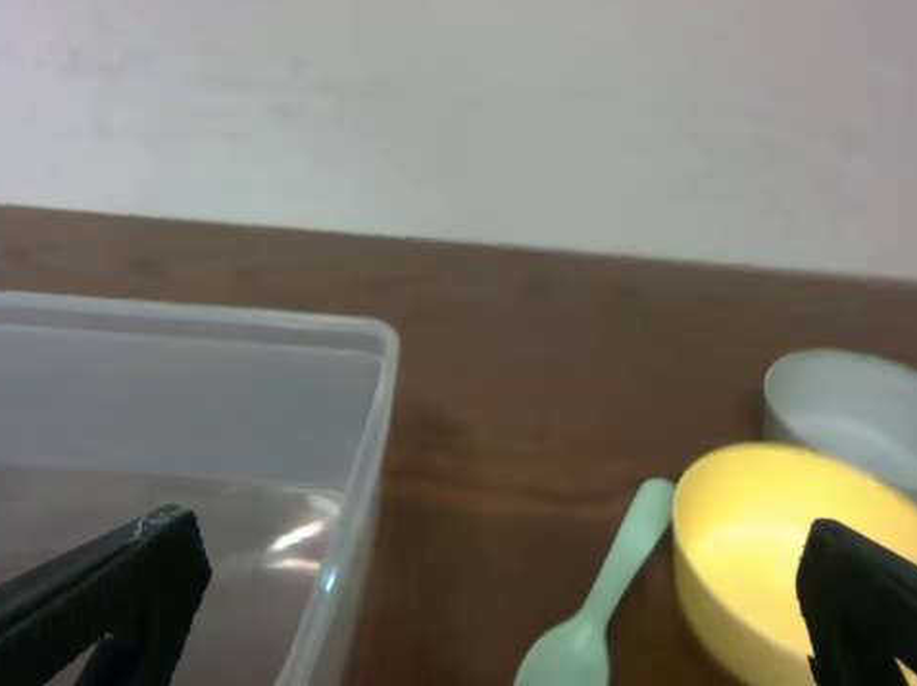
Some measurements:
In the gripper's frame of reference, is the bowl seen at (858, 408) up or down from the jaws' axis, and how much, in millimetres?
down: 132 millimetres
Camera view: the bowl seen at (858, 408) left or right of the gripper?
right
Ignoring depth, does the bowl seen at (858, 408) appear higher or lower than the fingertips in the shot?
higher
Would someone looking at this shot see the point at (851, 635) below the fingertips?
yes
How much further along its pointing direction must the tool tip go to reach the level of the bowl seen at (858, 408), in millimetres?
267 millimetres
